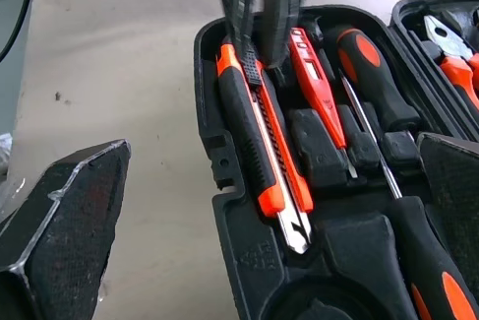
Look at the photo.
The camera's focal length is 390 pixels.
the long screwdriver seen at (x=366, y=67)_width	0.9 in
